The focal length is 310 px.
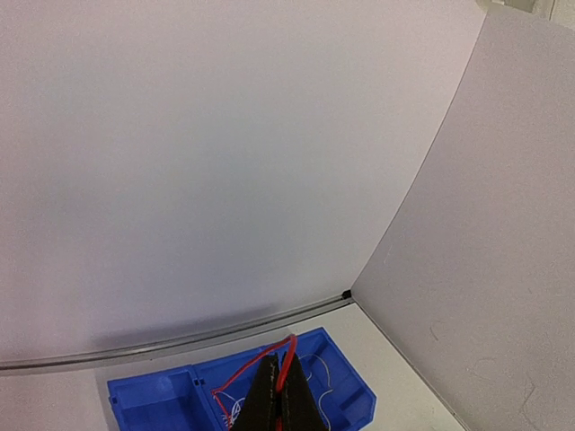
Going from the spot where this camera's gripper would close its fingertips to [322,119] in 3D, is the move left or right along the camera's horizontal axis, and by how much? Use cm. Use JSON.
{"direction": "right", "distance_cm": 7.5}

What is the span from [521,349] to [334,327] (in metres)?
0.52

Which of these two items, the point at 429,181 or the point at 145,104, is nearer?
the point at 145,104

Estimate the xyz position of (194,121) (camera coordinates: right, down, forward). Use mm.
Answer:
(-113, -119, 389)

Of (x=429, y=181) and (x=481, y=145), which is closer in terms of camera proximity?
(x=481, y=145)

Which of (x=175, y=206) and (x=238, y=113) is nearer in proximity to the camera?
(x=238, y=113)

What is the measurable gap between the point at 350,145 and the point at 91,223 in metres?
0.48

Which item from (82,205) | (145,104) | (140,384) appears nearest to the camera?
(145,104)

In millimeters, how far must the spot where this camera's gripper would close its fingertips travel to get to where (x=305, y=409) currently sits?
33

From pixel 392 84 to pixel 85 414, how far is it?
0.86m

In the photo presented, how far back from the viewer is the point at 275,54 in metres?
0.39

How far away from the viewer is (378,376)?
0.69 meters

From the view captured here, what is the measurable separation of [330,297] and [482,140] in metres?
0.64

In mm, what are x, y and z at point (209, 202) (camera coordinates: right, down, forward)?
(-110, -12, 481)

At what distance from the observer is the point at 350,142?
1.878ft

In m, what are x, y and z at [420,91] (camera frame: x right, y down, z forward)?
(0.313, -0.263, 0.591)

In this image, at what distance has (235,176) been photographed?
478 millimetres

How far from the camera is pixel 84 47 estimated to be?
25.8cm

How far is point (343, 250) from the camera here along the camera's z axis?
796mm

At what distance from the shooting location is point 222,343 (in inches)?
26.47

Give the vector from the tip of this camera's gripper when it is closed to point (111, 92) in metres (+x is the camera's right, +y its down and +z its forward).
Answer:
(-0.197, -0.191, 0.214)

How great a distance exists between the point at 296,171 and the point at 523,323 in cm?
64.3

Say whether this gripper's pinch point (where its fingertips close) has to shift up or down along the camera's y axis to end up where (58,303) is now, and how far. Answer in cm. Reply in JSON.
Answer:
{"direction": "down", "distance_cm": 10.8}

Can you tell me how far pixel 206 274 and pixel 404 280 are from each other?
560 millimetres

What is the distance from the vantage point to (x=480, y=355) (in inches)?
24.05

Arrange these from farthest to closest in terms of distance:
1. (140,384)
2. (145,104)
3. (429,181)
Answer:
(429,181) → (140,384) → (145,104)

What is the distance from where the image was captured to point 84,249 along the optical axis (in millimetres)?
399
